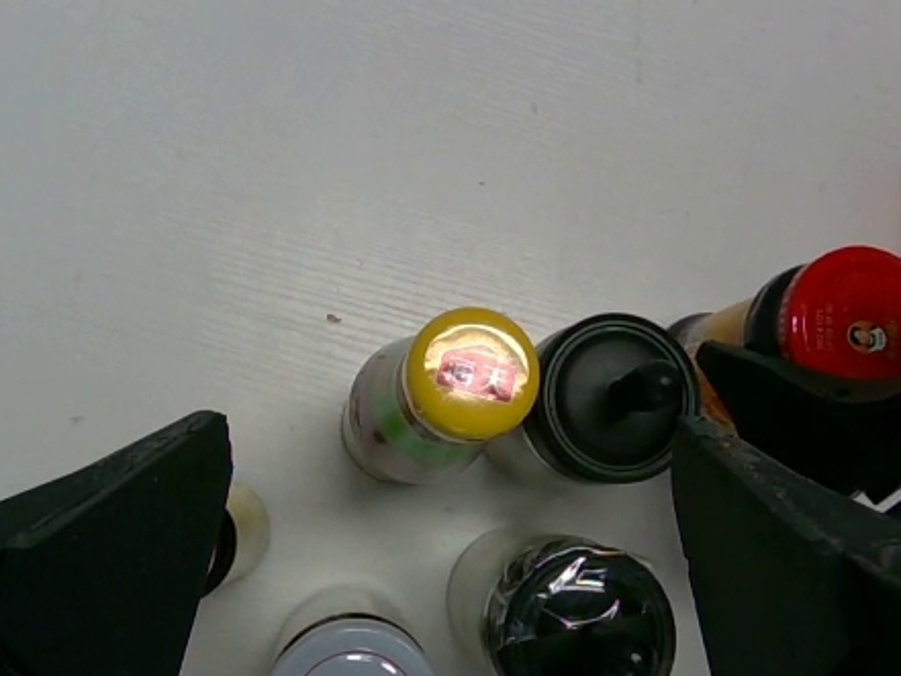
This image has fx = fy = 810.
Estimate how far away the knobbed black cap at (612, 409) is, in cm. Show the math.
True span: about 6.0 cm
Edges: (599, 481), (631, 315)
Apparent span = sqrt((631 - 599)^2 + (481 - 315)^2) = 169 px
Depth = focal length * true span / apparent span = 810 * 6.0 / 169 = 28.8 cm
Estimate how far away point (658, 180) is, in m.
0.421
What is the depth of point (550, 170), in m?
0.410
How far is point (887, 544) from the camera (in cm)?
8.4
